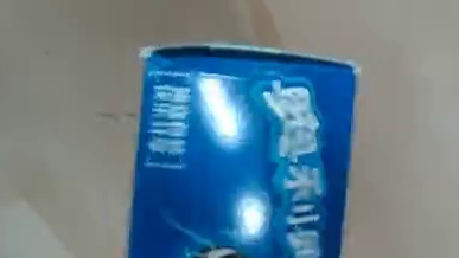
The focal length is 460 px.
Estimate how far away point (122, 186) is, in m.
0.56
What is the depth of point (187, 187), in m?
0.16
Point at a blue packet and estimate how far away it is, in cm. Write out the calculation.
Location: (241, 166)
Opposite edges: (129, 238), (339, 247)
Size in the image = sqrt((339 - 129)**2 + (247 - 238)**2) = 210 px
True size ~ 7.4 cm
Distance from the camera = focal length * true size / size in the image = 460 * 7.4 / 210 = 16.2 cm
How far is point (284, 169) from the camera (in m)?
0.16
